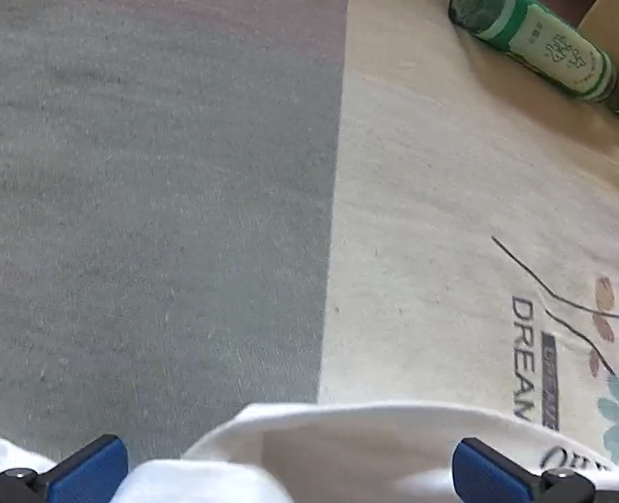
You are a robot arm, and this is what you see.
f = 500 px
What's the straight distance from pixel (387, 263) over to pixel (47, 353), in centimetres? 13.8
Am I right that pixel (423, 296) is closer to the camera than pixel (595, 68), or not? yep
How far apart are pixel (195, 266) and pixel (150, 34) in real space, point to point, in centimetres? 12.4
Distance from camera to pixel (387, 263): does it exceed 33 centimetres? nope
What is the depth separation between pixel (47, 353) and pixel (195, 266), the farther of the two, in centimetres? 3.1
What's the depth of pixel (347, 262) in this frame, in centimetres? 20.3
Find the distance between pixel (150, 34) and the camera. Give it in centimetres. 21.9
